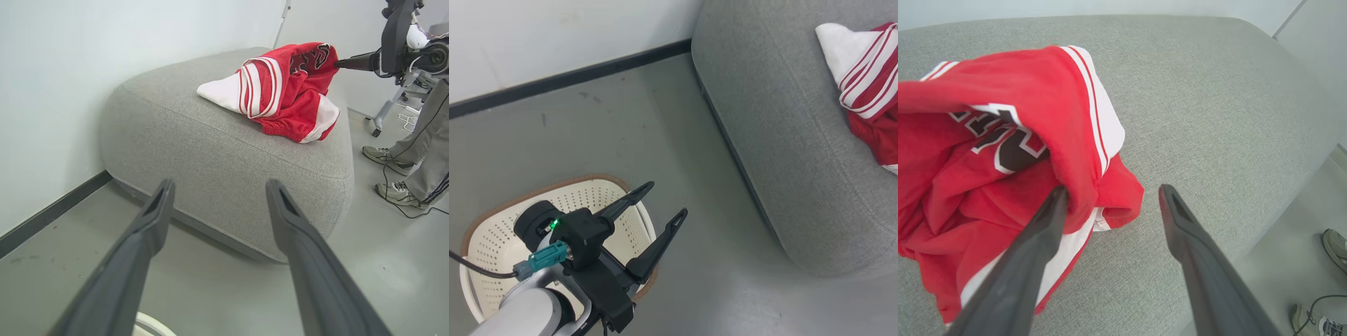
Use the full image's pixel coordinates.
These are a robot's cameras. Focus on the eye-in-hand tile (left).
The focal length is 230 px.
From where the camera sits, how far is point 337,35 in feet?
5.132

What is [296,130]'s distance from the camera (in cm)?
41.6

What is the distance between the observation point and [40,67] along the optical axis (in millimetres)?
367

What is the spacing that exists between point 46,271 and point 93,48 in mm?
459

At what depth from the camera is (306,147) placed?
16.90 inches

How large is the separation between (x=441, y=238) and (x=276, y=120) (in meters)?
0.990

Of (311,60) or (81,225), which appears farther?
(81,225)

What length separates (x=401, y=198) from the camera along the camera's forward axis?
981 mm

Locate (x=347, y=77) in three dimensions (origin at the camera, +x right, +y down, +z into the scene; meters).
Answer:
(0.941, -0.694, 1.758)

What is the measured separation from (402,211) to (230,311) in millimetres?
911

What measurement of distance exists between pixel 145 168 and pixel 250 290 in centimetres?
37.7

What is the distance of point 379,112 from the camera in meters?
1.822

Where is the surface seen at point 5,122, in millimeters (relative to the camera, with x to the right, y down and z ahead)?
(-354, -75, 350)

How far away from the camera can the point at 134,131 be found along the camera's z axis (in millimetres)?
454

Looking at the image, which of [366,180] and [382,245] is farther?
[366,180]

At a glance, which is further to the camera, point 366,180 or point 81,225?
point 366,180

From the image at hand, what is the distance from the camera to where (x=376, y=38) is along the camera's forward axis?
1.530 m
